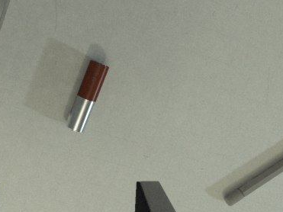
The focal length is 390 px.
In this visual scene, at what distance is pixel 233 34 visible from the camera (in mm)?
315

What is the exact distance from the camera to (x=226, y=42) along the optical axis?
0.314m

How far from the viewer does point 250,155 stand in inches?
13.62

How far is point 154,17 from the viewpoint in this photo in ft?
0.945

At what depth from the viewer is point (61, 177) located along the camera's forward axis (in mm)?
289

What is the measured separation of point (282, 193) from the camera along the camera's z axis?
1.202ft

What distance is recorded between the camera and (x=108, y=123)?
294 mm

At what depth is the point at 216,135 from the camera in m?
0.330
